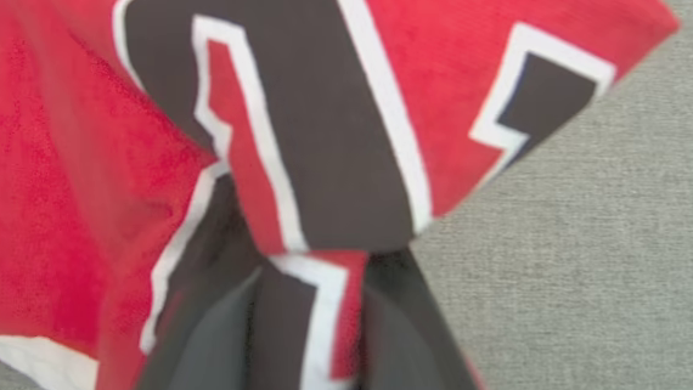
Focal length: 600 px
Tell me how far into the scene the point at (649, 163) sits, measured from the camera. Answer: It's about 242 millimeters away.
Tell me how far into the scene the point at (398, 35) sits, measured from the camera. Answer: It's about 68 millimeters away.
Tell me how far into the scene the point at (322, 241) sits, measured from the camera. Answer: It's about 74 millimeters away.
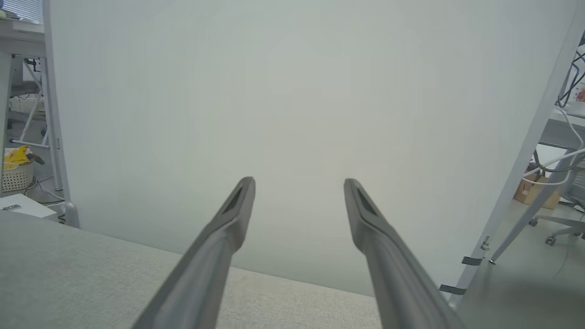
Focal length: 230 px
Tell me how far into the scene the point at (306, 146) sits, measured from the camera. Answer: It's about 519 millimeters away.
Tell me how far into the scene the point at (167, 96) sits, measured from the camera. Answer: It's about 554 millimeters away.
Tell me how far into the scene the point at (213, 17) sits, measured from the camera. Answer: It's about 489 millimeters away.
